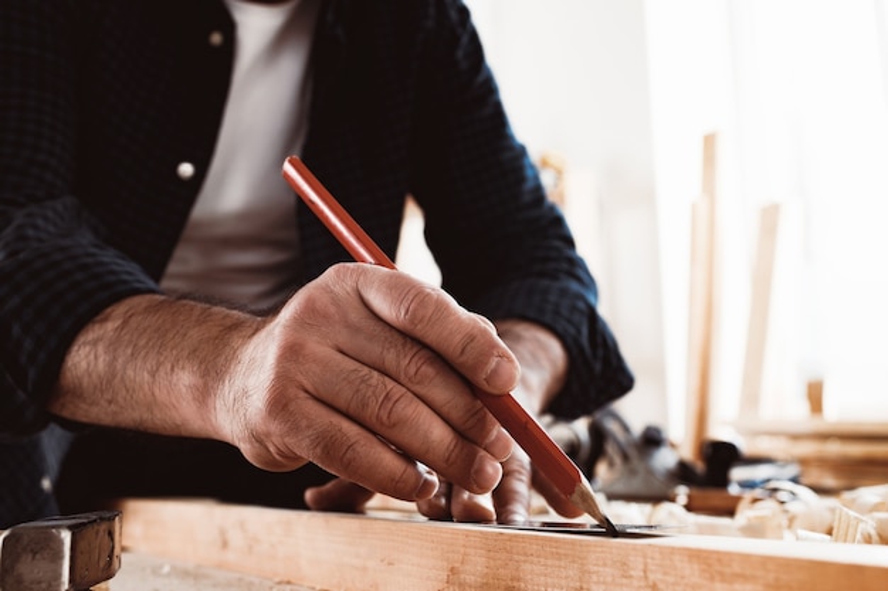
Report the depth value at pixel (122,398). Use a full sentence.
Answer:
The depth of pixel (122,398) is 23.0 inches.
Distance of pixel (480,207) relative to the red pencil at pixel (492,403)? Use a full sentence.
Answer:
The distance separating the red pencil at pixel (492,403) and pixel (480,207) is roughly 16.2 inches.
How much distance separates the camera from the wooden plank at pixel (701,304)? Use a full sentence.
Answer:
From the viewpoint of this photo, the wooden plank at pixel (701,304) is 63.5 inches away.
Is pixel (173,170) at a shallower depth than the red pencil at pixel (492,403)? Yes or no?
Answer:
no
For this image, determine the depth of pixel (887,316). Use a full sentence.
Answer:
The z-distance from the camera to pixel (887,316) is 64.4 inches.
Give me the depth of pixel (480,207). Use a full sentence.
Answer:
Relative to the camera, pixel (480,207) sits at a depth of 34.6 inches.
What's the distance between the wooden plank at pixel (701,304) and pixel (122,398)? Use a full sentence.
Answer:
Between the wooden plank at pixel (701,304) and pixel (122,398), the distance is 45.4 inches.
